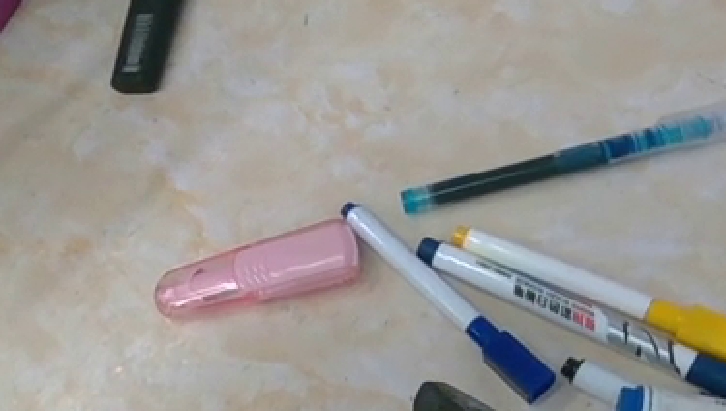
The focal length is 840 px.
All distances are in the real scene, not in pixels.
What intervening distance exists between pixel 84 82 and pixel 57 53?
0.029m

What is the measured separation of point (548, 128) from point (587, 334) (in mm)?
89

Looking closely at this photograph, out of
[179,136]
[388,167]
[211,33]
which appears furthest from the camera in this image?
[211,33]

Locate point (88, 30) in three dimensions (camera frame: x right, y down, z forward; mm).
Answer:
(-145, -93, 432)

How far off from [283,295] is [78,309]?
0.096m

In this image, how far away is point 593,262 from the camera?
0.328 meters

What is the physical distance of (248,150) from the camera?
14.88 inches

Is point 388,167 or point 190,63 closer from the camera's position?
point 388,167

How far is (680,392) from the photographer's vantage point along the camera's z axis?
297 millimetres

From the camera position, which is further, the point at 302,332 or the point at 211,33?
the point at 211,33

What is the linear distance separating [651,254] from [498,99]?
8.8 cm

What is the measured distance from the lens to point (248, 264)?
336 mm

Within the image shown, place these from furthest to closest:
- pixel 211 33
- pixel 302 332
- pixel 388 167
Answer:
pixel 211 33 > pixel 388 167 > pixel 302 332

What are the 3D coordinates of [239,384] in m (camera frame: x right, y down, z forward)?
(-0.049, 0.071, 0.325)

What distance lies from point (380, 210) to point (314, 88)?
71 mm

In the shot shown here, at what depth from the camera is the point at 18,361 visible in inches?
13.61

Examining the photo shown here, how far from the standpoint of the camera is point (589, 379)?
0.298 m

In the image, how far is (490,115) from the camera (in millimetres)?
365

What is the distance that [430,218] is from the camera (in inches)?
13.62

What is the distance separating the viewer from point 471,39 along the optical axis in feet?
1.263

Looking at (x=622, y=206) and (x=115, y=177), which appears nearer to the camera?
(x=622, y=206)

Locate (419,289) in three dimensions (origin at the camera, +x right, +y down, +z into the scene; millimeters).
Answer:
(20, 32, 326)

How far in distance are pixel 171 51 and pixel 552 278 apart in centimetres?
21.4
